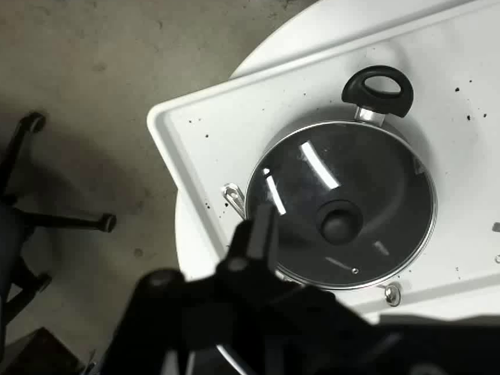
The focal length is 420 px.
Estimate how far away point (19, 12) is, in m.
1.37
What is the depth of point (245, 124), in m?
0.64
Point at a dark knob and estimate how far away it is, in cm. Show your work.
Pixel: (341, 223)
Edges: (328, 241), (351, 212)
Size in pixels = sqrt((351 - 328)**2 + (241 - 212)**2) = 37 px
True size ~ 4.5 cm
Distance from the camera = focal length * true size / size in pixels = 420 * 4.5 / 37 = 51.1 cm
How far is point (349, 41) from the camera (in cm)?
56.4
